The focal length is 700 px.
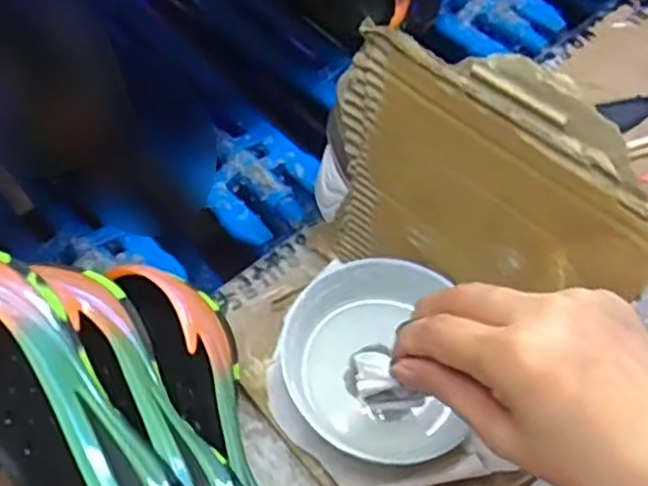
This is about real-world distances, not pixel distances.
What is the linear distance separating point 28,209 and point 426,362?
0.390m

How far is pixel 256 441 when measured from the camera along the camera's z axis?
40.9 centimetres

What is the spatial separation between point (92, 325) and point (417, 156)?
0.185m

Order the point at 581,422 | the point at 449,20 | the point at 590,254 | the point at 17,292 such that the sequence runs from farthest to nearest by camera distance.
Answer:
the point at 449,20
the point at 590,254
the point at 17,292
the point at 581,422

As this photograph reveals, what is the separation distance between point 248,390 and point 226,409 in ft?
0.249

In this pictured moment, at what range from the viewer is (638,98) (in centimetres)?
55.5

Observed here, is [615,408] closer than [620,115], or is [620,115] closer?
[615,408]

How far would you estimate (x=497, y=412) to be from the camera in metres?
0.275

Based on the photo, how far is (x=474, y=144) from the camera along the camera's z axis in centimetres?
34.0

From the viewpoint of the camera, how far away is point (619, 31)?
1.941ft

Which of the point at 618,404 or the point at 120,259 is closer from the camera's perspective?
the point at 618,404

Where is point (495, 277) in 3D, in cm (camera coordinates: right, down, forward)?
(8.8, 1.8, 37.2)

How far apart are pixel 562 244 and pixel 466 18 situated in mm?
394

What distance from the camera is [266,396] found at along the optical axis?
16.30 inches

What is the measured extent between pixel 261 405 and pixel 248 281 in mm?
90

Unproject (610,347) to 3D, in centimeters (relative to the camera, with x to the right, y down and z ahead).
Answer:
(10.4, 3.8, 26.4)

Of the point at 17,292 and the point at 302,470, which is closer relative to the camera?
the point at 17,292

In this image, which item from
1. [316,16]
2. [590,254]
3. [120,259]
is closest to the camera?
[590,254]

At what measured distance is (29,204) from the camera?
0.557m

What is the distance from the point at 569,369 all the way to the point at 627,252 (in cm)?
8.1

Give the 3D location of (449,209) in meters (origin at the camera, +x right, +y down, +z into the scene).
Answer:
(0.065, -0.017, 0.373)

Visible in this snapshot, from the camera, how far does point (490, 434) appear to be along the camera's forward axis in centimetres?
28.2

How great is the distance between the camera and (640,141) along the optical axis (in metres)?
0.544
